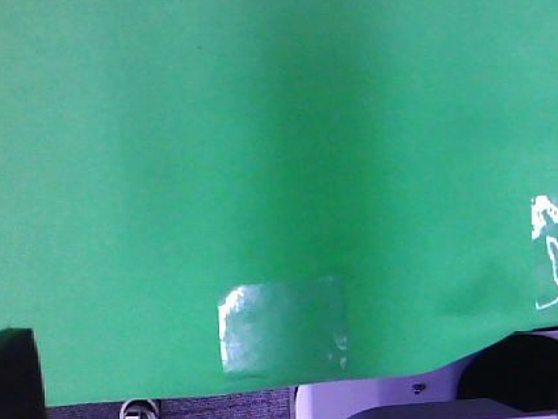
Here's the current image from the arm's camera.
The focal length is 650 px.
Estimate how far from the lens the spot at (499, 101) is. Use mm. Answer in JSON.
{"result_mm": 301}

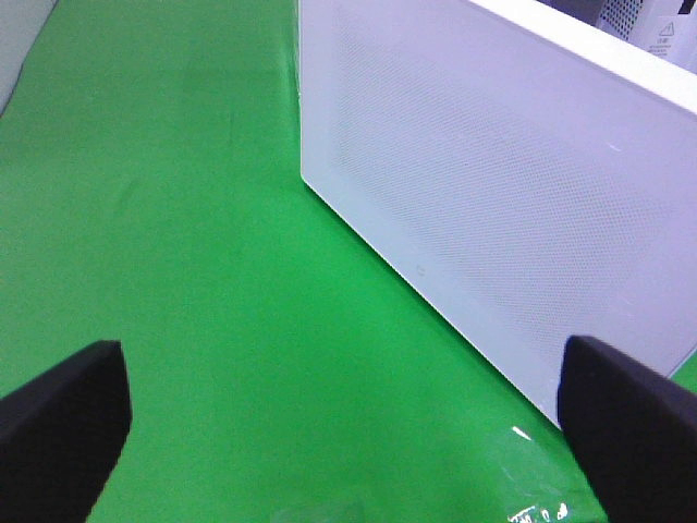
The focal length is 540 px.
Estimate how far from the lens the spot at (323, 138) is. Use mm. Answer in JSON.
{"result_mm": 458}

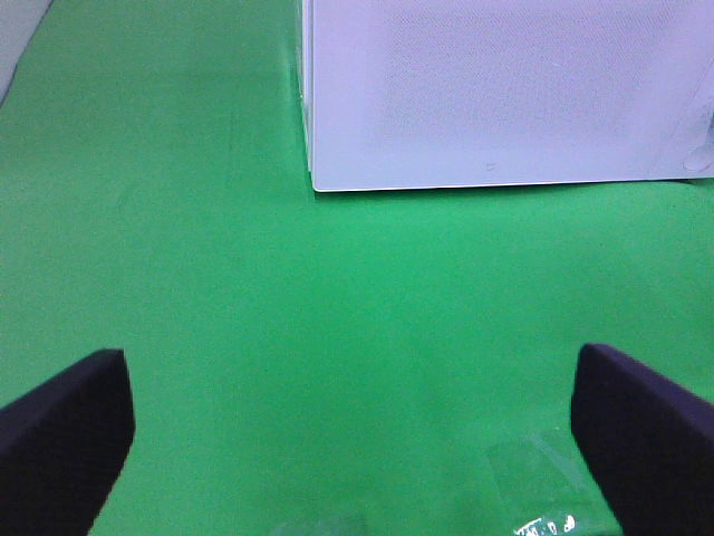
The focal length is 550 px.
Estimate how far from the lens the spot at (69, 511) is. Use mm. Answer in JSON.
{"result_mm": 96}

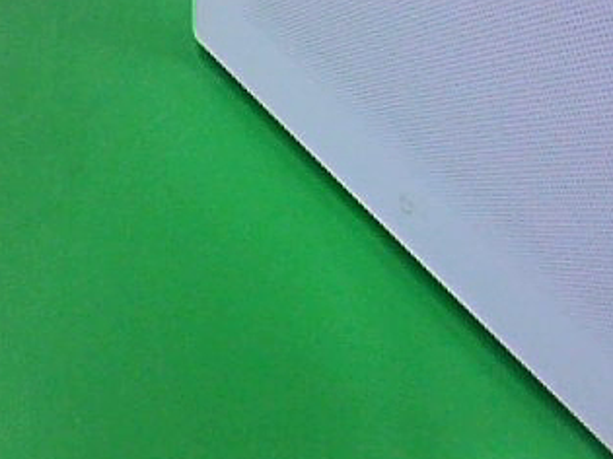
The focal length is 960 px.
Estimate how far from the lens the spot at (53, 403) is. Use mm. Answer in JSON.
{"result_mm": 412}

